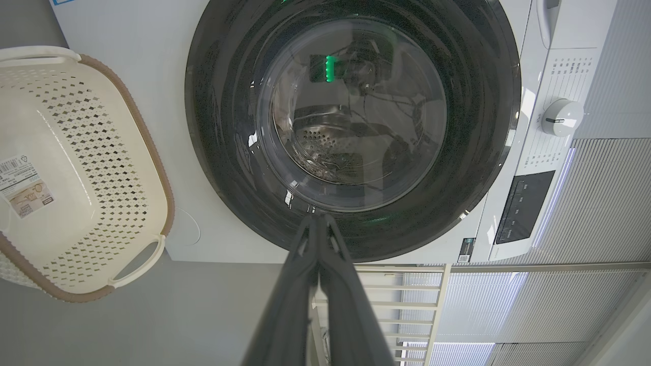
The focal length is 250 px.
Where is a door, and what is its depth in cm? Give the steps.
Position in the image: (219, 127)
Edge pixels: (189, 131), (508, 131)
Size in pixels = 508 − 189 = 319 px
Physical size ≈ 43.8 cm
Depth = focal length × physical size ÷ size in pixels = 250 × 43.8 ÷ 319 = 34.3 cm
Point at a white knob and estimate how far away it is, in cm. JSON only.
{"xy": [559, 118], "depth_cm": 31.2}
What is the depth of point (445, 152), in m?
0.36
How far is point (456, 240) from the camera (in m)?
0.43
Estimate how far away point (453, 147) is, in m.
0.35
